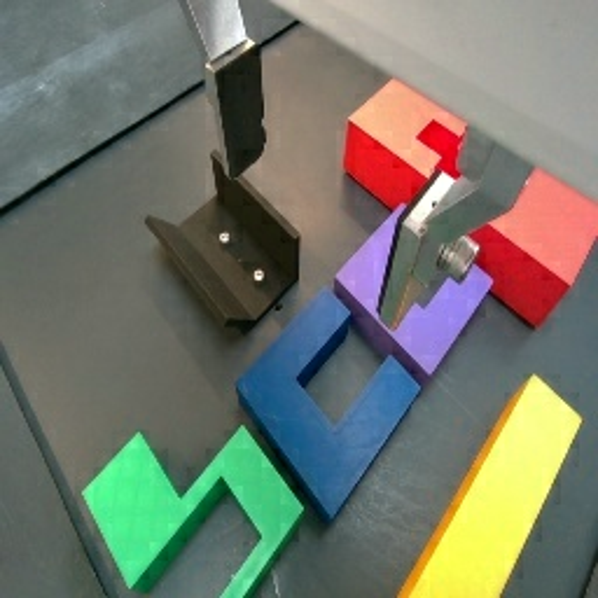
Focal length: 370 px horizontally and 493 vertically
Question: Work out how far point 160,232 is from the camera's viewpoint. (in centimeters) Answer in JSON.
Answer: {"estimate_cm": 32.9}

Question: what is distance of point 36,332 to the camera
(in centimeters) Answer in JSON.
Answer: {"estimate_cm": 32.6}

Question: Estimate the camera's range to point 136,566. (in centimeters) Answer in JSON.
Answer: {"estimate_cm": 22.1}

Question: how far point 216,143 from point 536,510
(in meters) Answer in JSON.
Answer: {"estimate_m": 0.406}

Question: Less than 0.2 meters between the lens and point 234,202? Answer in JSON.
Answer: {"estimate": false}

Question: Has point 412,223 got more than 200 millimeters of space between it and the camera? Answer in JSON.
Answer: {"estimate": false}

